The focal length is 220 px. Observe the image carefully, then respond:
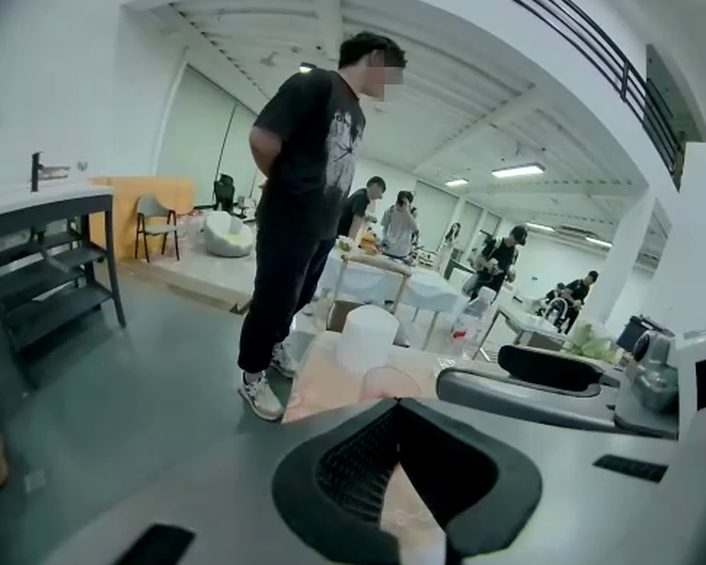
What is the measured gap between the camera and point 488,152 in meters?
2.959

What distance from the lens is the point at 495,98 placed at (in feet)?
5.403

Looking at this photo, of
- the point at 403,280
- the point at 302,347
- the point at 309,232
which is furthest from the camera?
the point at 302,347

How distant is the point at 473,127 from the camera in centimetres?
235.7

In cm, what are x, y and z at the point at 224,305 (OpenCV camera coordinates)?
(-109.0, 18.0, 178.3)

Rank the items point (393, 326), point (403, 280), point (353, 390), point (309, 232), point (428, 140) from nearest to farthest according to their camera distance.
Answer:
point (353, 390), point (393, 326), point (309, 232), point (403, 280), point (428, 140)

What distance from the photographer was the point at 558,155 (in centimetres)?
192.0

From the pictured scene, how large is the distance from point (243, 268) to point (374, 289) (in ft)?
6.032

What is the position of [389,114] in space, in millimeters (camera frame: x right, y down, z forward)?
(489, -2748, 3068)

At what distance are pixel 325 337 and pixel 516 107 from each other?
8.884 ft

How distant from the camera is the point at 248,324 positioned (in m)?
0.886

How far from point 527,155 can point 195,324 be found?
4.331 metres

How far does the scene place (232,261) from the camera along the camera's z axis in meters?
2.923

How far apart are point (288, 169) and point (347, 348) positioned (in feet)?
1.981

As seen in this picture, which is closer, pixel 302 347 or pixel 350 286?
pixel 302 347

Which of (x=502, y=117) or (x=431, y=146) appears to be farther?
(x=431, y=146)

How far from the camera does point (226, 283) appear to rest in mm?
2306

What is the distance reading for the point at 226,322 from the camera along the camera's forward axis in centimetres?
147.5

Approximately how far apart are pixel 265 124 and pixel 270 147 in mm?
74

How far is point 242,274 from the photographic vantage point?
2.628 m

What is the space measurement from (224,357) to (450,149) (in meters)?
4.136

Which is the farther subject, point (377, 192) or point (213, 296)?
point (377, 192)

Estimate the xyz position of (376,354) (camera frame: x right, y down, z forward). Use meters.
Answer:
(0.041, 0.135, 0.397)
